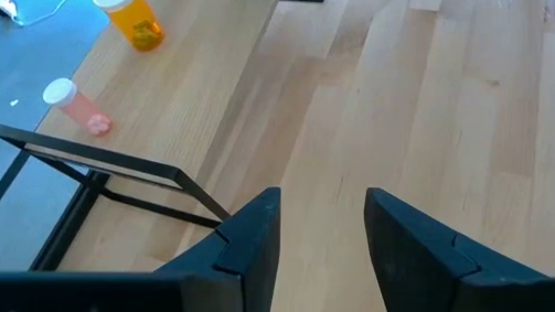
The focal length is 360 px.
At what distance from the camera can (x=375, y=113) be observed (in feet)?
1.547

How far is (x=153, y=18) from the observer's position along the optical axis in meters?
0.383

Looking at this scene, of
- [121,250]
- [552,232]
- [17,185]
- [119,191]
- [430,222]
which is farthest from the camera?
[17,185]

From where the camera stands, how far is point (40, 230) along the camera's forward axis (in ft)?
4.666

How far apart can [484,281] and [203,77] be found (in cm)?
34.0

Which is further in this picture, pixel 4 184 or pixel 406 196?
pixel 4 184

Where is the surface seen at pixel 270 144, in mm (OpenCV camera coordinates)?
(-9, -15, 484)

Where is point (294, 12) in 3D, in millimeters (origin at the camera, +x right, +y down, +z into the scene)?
(28, -239, 587)

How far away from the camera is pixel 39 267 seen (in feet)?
1.466

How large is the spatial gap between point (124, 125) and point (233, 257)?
328mm

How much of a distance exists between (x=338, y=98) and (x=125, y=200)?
0.322 m

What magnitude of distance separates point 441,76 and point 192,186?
0.365 metres

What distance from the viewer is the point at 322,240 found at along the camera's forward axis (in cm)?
41.1

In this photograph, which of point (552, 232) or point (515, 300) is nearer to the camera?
point (515, 300)

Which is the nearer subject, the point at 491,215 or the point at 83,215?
the point at 491,215

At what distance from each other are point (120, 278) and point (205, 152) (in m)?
0.289

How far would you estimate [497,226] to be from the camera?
0.377 meters

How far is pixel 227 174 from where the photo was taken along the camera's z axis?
0.477m

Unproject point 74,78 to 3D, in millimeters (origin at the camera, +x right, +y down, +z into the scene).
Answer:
(-224, -86, 398)

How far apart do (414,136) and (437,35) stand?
0.565ft

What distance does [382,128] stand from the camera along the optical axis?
18.08 inches

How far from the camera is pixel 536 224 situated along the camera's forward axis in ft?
1.212

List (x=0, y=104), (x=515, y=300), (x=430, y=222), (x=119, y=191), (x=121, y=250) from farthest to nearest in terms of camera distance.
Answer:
(x=0, y=104), (x=119, y=191), (x=121, y=250), (x=430, y=222), (x=515, y=300)
